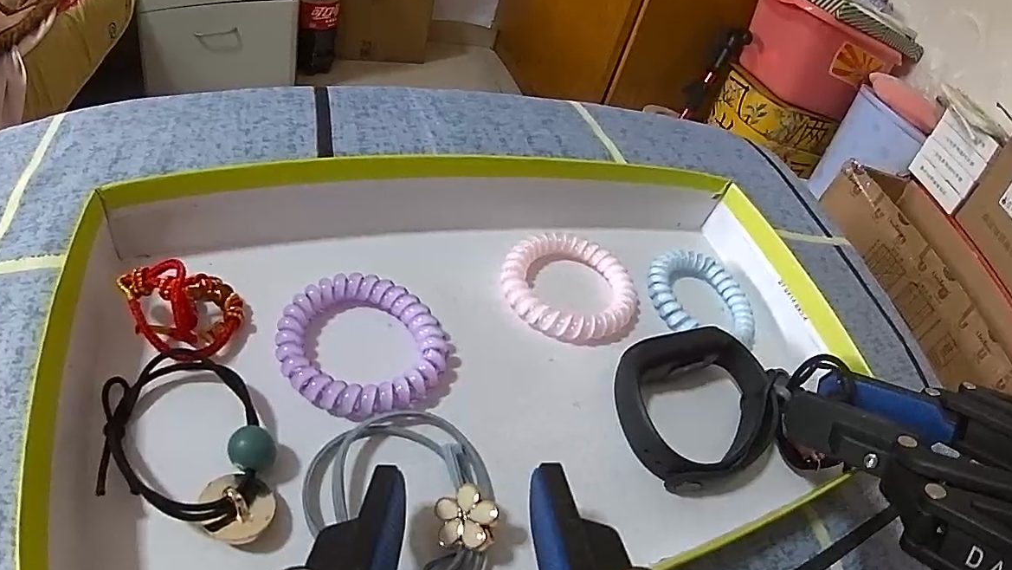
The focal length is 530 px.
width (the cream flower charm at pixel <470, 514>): 1.6cm
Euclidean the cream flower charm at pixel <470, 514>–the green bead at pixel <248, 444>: 5.9cm
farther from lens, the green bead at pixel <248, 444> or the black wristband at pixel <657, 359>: the black wristband
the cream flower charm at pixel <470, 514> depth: 12.7cm
